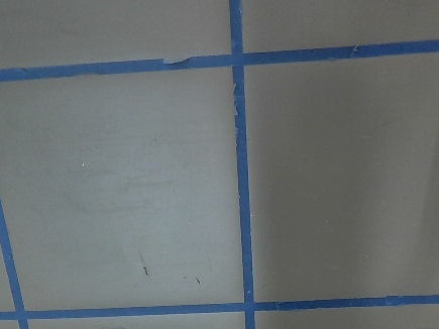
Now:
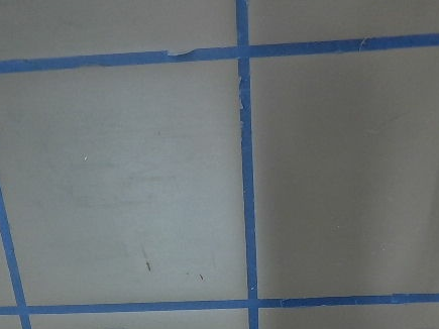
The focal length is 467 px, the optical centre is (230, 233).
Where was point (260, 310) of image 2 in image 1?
[257, 313]
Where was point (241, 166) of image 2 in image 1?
[237, 171]
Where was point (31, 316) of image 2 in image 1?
[30, 321]
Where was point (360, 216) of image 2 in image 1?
[354, 219]
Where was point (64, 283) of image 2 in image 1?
[62, 288]
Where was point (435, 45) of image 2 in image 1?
[425, 52]
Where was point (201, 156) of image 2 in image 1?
[197, 162]
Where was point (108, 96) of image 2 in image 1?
[105, 103]
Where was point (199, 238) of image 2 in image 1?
[195, 243]
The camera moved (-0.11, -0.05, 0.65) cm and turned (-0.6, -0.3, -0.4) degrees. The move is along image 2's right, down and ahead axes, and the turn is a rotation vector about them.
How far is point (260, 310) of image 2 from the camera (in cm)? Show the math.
In image 1: (257, 313)
Lens distortion: small
With the camera's turn undone = (257, 313) rotated by (0.6, 0.3, 0.4) degrees = (259, 308)
Parallax in y = 308 − 310 = -2 px, too small to triangulate
Depth by eye ≈ 46.1 cm
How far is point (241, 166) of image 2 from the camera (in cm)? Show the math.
In image 1: (237, 171)
Lens distortion: small
With the camera's turn undone = (237, 171) rotated by (0.6, 0.3, 0.4) degrees = (240, 166)
Parallax in x = 240 − 241 = -1 px, too small to triangulate
Depth by eye ≈ 42.2 cm
